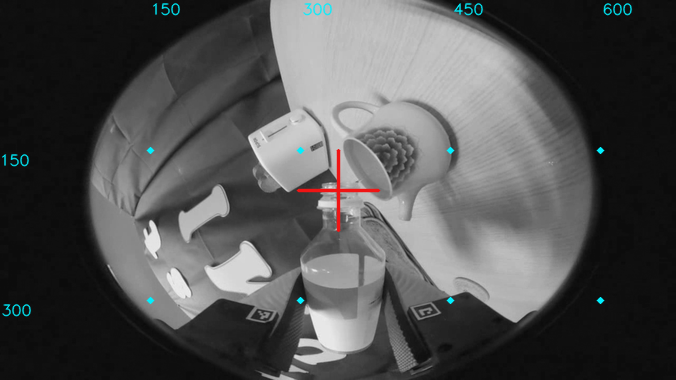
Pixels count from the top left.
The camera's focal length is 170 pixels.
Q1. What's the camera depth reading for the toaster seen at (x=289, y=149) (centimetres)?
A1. ~34.3 cm

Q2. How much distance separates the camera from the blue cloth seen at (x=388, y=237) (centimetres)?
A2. ~39.3 cm

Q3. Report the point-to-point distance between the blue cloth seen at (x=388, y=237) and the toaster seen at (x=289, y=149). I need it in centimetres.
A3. ~33.2 cm

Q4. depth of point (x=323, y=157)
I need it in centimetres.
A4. ~44.2 cm

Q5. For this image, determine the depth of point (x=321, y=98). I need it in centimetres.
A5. ~24.6 cm

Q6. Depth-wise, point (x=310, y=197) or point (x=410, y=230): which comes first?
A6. point (x=410, y=230)

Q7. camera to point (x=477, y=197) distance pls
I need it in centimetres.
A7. ~11.5 cm

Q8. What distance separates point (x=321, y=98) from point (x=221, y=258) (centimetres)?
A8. ~65.2 cm

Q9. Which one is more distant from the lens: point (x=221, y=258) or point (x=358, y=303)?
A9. point (x=221, y=258)

